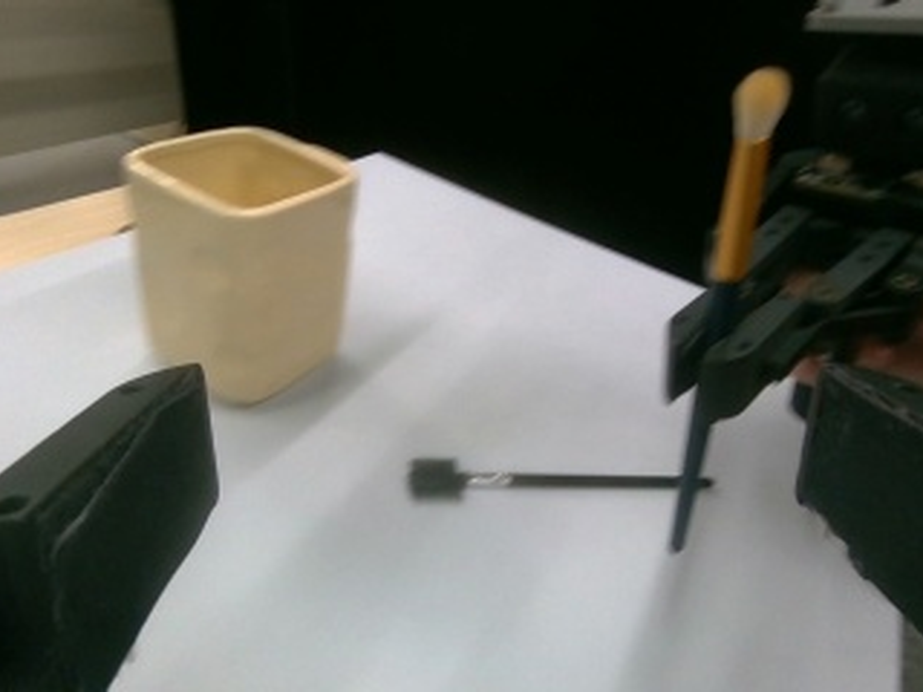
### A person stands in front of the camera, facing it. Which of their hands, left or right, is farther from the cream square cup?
left

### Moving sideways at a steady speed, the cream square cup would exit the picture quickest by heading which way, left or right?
left

